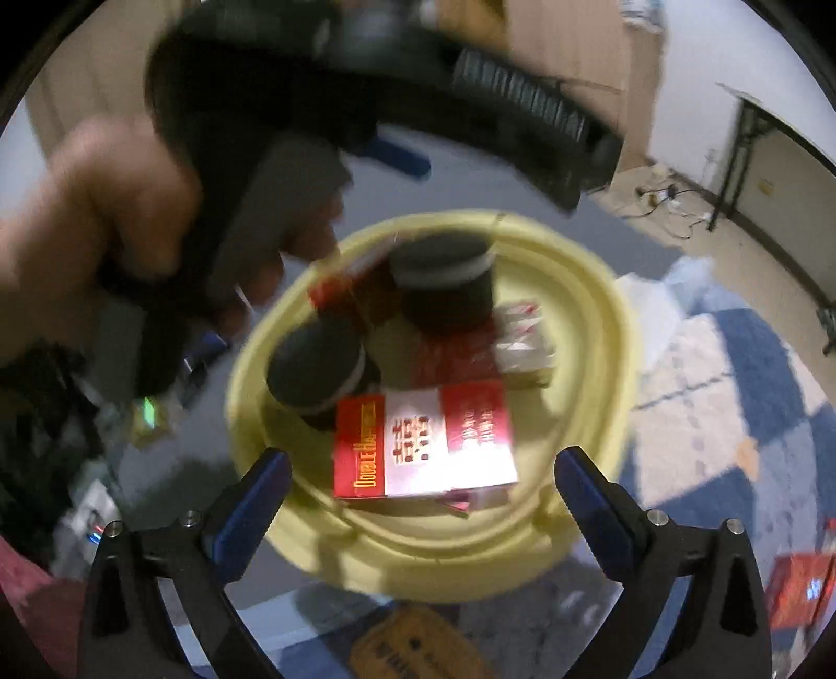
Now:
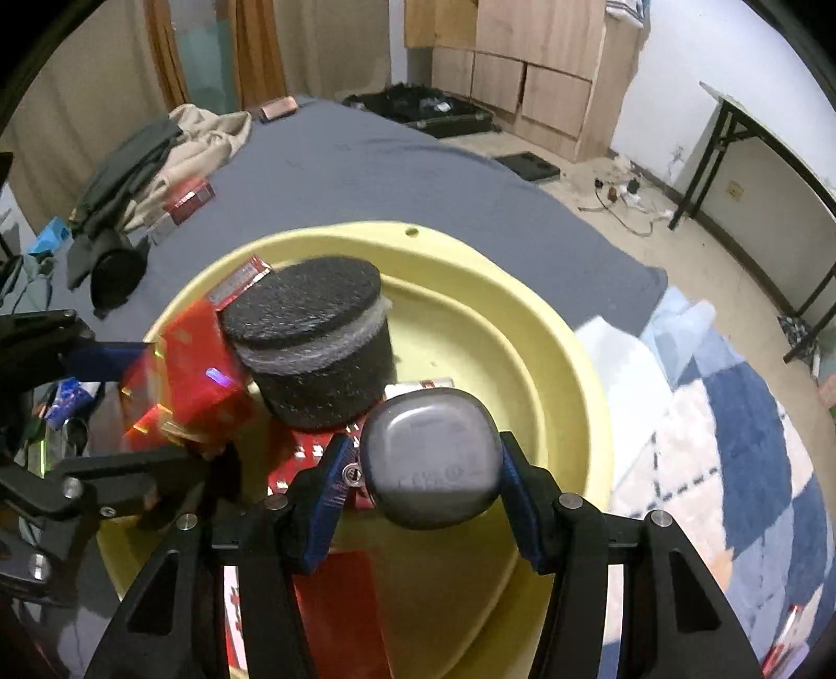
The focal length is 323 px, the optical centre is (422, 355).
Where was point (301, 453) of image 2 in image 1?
[439, 350]
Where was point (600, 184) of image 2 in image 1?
[641, 192]
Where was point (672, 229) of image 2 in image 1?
[710, 230]
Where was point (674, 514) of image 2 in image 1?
[699, 402]
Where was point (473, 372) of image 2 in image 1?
[546, 303]
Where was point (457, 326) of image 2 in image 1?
[535, 274]
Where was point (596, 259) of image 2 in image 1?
[626, 239]
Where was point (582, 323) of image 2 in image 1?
[621, 275]
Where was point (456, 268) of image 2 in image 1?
[532, 239]
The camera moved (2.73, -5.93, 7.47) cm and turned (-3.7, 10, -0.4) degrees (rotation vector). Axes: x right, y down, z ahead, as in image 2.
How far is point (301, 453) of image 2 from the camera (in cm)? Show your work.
Same point in image 1: (439, 350)
Lens distortion: too large to triangulate
Depth ≈ 12.3 cm
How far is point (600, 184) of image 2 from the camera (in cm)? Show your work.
Same point in image 1: (641, 192)
Lens distortion: too large to triangulate
Depth ≈ 106.5 cm
